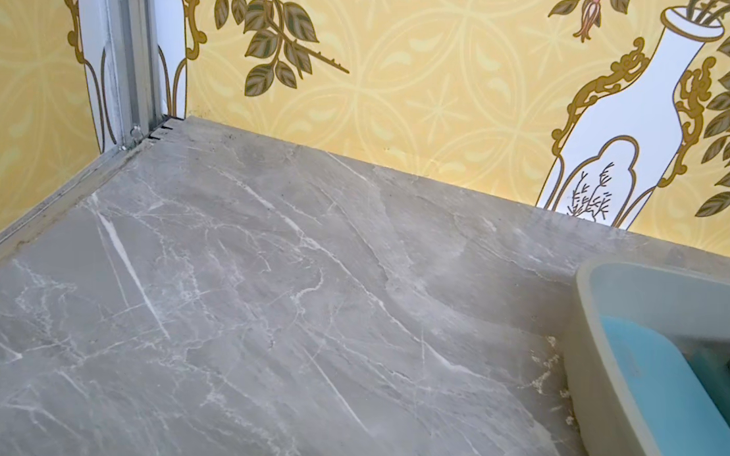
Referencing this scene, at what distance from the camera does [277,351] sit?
0.857 feet

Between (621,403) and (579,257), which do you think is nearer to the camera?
(621,403)

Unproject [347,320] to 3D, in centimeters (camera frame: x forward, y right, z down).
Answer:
(29.6, -1.2, 6.0)

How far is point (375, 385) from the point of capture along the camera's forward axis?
0.255 metres

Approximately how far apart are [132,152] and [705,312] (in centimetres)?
49.9

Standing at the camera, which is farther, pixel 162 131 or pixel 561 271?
pixel 162 131

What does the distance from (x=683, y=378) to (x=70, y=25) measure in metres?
0.543

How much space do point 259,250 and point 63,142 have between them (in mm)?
220

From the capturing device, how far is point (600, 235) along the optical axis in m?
0.489

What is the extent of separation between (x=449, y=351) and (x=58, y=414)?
220 millimetres

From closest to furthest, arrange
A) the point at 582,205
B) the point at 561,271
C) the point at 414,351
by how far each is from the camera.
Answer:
the point at 414,351 → the point at 561,271 → the point at 582,205

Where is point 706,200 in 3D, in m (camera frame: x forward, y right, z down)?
(0.529, 0.410, -0.029)

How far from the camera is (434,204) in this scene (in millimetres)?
462

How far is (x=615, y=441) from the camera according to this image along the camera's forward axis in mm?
203

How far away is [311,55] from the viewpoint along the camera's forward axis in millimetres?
486

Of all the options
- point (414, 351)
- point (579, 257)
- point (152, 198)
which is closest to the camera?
point (414, 351)

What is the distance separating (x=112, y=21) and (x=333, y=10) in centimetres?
21.0

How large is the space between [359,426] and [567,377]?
6.22 inches

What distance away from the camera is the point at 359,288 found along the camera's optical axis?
324 millimetres

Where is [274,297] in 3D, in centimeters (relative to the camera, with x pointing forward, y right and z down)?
(29.9, -6.2, 4.5)

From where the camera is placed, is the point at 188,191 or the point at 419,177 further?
the point at 419,177

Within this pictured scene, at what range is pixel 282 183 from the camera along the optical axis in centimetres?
42.4

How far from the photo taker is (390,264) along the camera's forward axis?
1.174 feet
